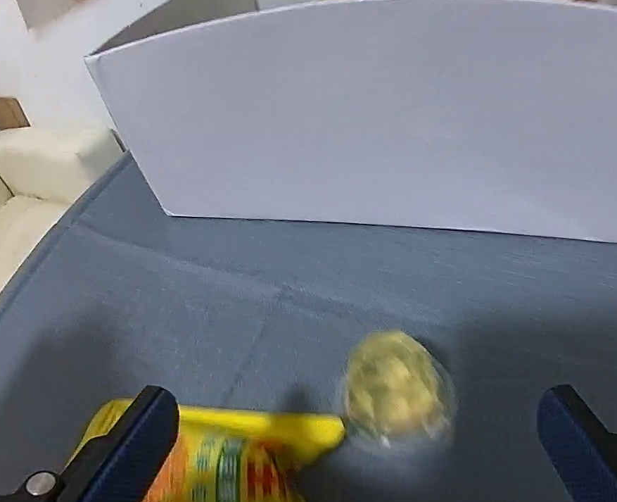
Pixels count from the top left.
1. From where the camera is, is the spot at <260, 355> the more distant one compared to the small round snack seen at <397, 388>?
[A] No
[B] Yes
B
2. From where the camera is, is the spot at <519, 175> the more distant one compared to the spot at <164, 339>?
[A] No
[B] Yes
A
3. From where the camera is, is the spot at <217, 291> the more distant one compared to the spot at <196, 72>?
[A] Yes
[B] No
A
4. From where the camera is, is the spot at <282, 167> the more distant one compared to the spot at <471, 371>?
[A] Yes
[B] No
A
5. The spot at <260, 355> and the spot at <217, 291>: distance?
[A] 1.9 inches
[B] 0.4 inches
[C] 0.9 inches
[D] 0.2 inches
A
6. What distance separates the small round snack seen at <397, 388> from the spot at <196, 72>?
[A] 13.0 inches
[B] 56.3 inches
[C] 6.2 inches
[D] 27.0 inches
C
